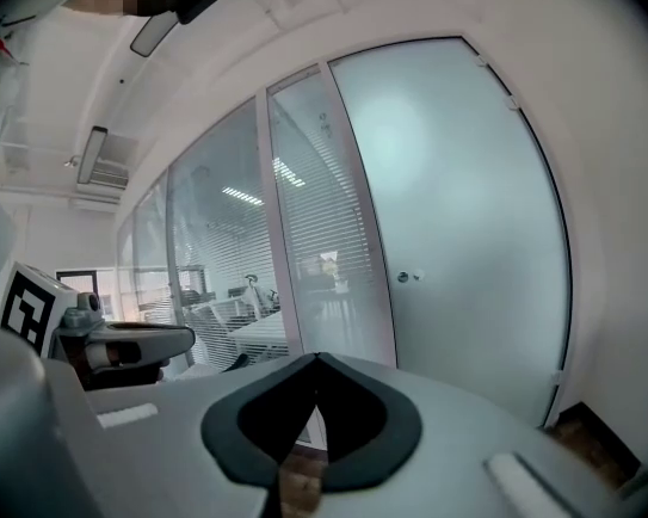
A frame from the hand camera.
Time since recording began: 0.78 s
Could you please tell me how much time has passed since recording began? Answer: 0.78 s
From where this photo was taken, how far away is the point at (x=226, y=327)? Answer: 93.5 cm
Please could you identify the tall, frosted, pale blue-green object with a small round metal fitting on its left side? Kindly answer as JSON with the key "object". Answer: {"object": "frosted glass door"}
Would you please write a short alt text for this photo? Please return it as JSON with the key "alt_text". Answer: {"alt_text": "Wide-angle view from a gripper camera of a bright white room with glass partitions, window blinds and a frosted panel"}
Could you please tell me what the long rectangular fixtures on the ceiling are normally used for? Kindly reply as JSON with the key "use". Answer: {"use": "lighting the room"}
